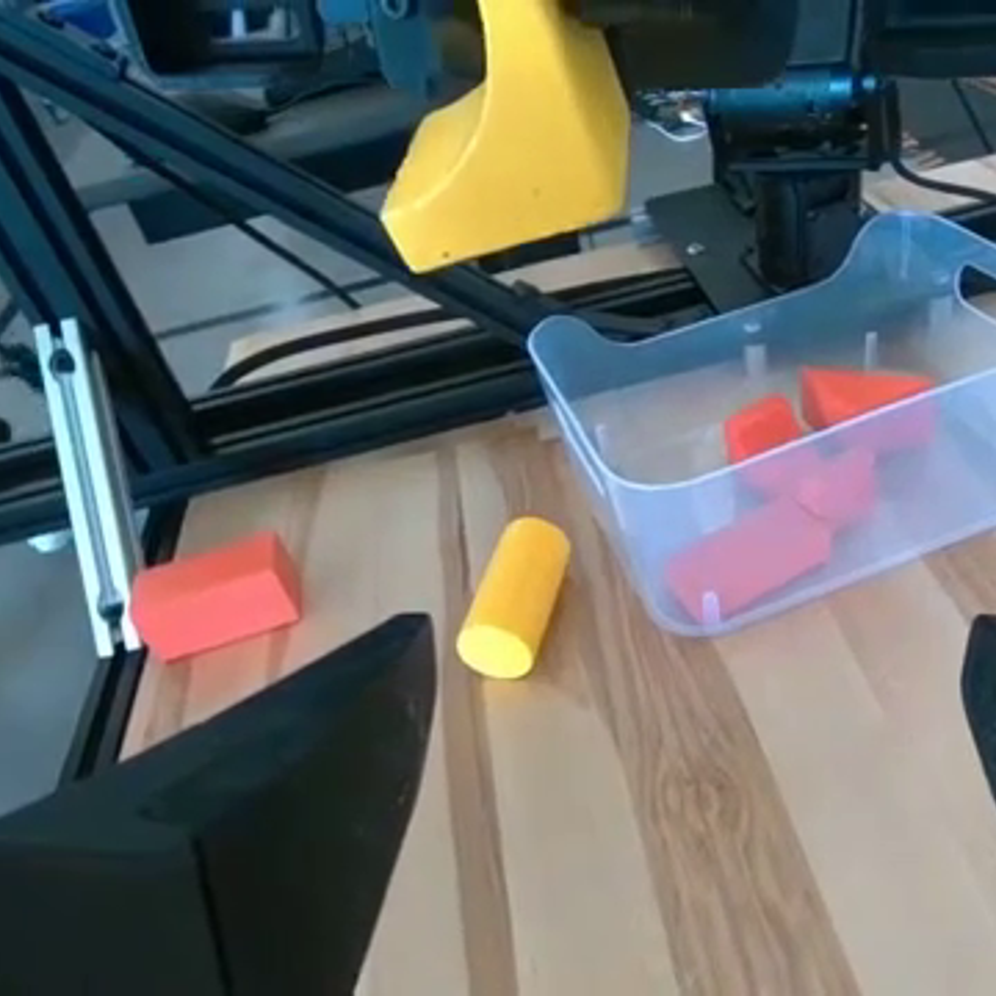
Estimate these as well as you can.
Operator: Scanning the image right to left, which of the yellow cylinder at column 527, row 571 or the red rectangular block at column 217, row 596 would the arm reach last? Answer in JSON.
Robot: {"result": "the red rectangular block"}
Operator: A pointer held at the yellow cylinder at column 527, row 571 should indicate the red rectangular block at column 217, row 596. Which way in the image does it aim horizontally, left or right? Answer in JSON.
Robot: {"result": "left"}
